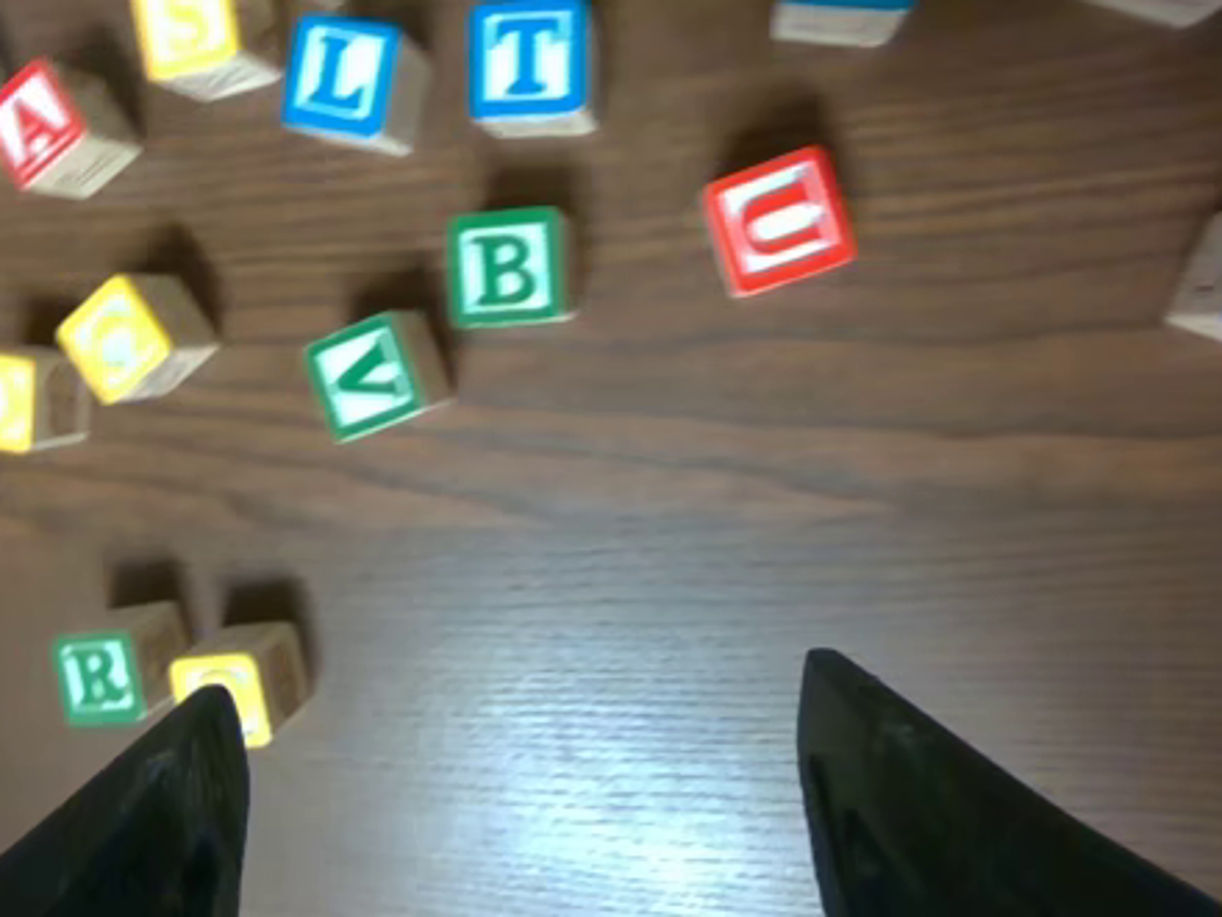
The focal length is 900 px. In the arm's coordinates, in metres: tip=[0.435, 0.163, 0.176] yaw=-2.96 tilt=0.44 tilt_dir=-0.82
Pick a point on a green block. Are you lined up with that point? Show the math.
Green block: at (506, 245)
Where the gripper would land: (645, 494)
Error right in the image ≈ -0.035 m
Error up in the image ≈ 0.070 m
Image right, in the arm's axes = (cos(yaw), sin(yaw)) = (cos(-2.96), sin(-2.96)) = (-0.984, -0.181)
Image up, in the arm's axes = (-sin(yaw), cos(yaw)) = (0.181, -0.984)
Move = error right × image right + error up × image up = -0.035 × (-0.984, -0.181) + 0.070 × (0.181, -0.984) = (0.047, -0.063) m
Goal = tip + move = (0.435, 0.163) + (0.047, -0.063) = (0.482, 0.100) m
Distance to move = √(0.047² + (-0.063)²) = 0.079 m
Lined up (within 0.02 m)? 0.079 ≥ 0.02, so no
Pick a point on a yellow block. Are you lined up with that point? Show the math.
Yellow block: at (118, 345)
Where the gripper would land: (645, 494)
Error right in the image ≈ -0.158 m
Error up in the image ≈ 0.043 m
Image right, in the arm's axes = (cos(yaw), sin(yaw)) = (cos(-2.96), sin(-2.96)) = (-0.984, -0.181)
Image up, in the arm's axes = (-sin(yaw), cos(yaw)) = (0.181, -0.984)
Move = error right × image right + error up × image up = -0.158 × (-0.984, -0.181) + 0.043 × (0.181, -0.984) = (0.163, -0.014) m
Goal = tip + move = (0.435, 0.163) + (0.163, -0.014) = (0.598, 0.149) m
Distance to move = √(0.163² + (-0.014)²) = 0.164 m
Lined up (within 0.02 m)? 0.164 ≥ 0.02, so no
